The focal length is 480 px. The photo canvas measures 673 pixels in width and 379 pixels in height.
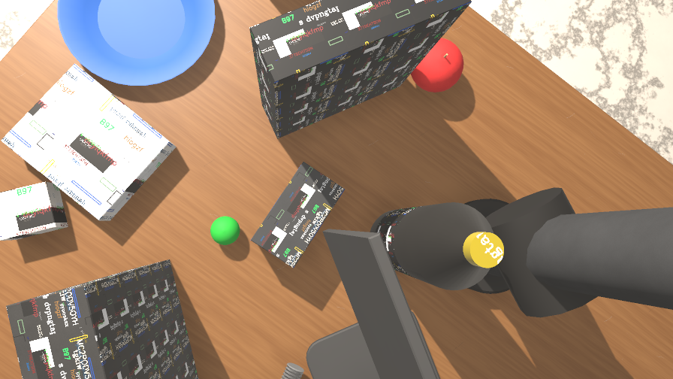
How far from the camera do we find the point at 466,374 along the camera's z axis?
27.93 inches

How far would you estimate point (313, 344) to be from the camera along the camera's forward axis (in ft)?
2.228

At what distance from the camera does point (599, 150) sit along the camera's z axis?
76.0cm

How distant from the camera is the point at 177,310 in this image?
645mm

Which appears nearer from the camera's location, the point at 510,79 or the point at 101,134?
the point at 101,134

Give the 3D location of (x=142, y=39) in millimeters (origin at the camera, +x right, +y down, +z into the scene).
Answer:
(-278, -215, 688)

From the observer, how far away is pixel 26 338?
37.4 cm

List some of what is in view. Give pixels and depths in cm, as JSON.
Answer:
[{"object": "box", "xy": [342, 54], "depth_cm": 43.5}, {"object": "ball", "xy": [224, 230], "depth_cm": 64.6}, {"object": "bottle", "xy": [440, 244], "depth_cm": 44.6}]

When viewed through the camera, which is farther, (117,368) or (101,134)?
(101,134)

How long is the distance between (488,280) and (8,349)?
2.176ft

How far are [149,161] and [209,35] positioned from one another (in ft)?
0.646

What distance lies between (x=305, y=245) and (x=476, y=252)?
270 millimetres

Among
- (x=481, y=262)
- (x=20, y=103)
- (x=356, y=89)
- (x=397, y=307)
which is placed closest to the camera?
(x=397, y=307)

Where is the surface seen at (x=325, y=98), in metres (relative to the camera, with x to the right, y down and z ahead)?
(-0.013, -0.110, 0.583)

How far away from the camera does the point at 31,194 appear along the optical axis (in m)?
0.623

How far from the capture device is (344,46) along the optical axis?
17.13 inches

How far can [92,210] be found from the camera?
626mm

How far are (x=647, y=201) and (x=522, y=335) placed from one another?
29.6cm
